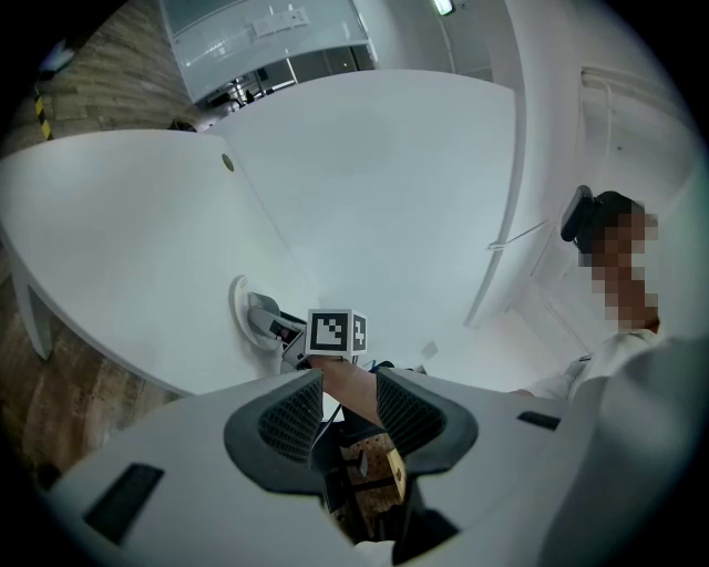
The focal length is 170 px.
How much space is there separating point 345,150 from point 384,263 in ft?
1.918

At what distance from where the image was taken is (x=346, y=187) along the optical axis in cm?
60.7

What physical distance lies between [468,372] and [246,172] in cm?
266.1

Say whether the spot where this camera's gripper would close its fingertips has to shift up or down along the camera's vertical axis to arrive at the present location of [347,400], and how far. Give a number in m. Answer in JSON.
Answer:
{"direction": "down", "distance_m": 0.128}

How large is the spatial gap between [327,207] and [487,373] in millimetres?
2522

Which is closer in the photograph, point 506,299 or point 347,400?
point 347,400

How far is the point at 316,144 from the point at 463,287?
1.489 m

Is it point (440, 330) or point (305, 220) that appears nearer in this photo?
point (305, 220)

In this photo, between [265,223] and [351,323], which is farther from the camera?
[265,223]

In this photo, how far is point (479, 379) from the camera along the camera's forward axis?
1647 millimetres

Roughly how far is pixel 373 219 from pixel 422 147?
382mm

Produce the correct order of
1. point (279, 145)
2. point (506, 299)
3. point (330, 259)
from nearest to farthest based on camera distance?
point (279, 145) → point (330, 259) → point (506, 299)

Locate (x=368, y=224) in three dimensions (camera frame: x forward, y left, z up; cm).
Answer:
(73.8, -6.3, 27.9)

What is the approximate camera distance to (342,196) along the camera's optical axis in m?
0.628

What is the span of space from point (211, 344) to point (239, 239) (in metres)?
0.266

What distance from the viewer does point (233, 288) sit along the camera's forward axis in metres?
0.270

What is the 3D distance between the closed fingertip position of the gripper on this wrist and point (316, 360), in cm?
15.3

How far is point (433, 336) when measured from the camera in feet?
6.113

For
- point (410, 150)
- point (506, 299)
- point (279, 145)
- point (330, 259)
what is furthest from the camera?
point (506, 299)

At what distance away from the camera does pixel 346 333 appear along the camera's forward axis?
226 millimetres

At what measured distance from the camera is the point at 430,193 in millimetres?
703

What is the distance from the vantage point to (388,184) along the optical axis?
636mm

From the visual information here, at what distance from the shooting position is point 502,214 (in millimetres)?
895

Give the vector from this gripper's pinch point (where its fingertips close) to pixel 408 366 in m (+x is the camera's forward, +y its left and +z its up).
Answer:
(1.825, -0.666, -0.969)

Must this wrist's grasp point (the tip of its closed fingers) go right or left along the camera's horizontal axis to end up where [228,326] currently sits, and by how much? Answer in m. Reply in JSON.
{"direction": "left", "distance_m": 0.208}

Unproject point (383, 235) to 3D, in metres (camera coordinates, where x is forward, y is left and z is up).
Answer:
(0.797, -0.144, 0.245)

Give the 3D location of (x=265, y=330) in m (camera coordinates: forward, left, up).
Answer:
(0.250, 0.146, -0.075)
